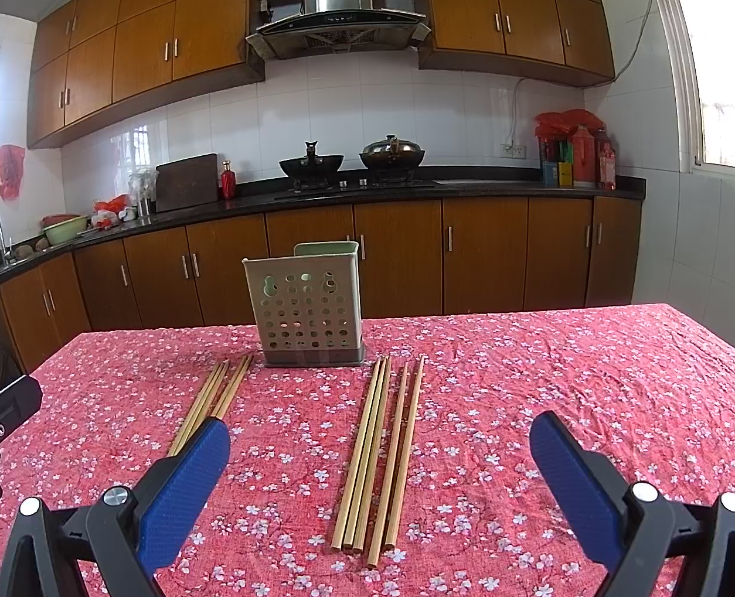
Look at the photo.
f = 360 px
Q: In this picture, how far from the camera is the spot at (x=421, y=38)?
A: It's roughly 5.1 ft from the lens.
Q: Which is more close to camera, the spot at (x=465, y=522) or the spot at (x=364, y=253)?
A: The spot at (x=465, y=522) is closer.
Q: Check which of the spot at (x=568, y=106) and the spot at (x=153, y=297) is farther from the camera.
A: My answer is the spot at (x=568, y=106).
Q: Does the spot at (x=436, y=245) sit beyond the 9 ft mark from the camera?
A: No.
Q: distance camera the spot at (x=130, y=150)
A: It's about 6.0 ft away.
